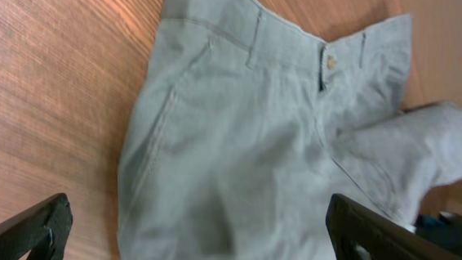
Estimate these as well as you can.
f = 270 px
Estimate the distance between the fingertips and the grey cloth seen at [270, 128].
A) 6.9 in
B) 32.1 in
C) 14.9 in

A)

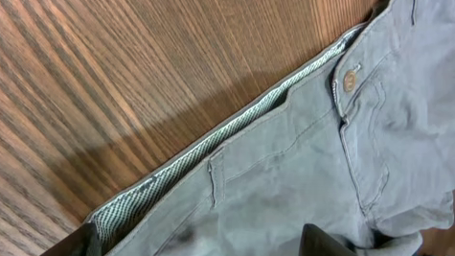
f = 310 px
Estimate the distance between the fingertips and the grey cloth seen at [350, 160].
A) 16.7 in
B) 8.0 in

B)

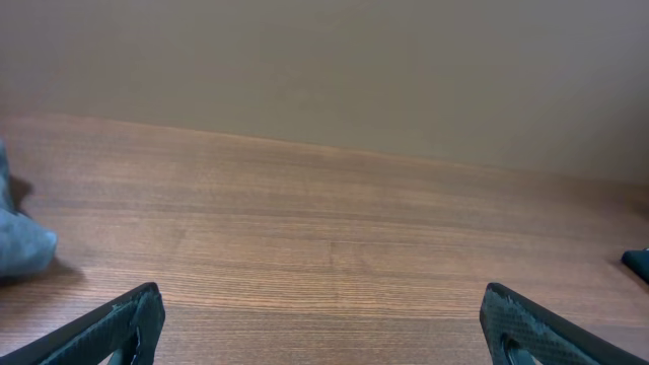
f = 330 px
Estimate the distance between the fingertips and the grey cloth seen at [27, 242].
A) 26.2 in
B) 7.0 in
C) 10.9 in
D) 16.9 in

C)

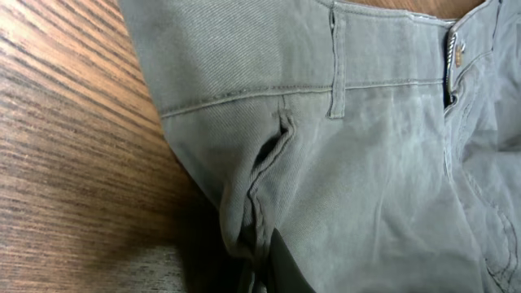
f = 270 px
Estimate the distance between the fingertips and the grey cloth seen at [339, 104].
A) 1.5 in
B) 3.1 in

B)

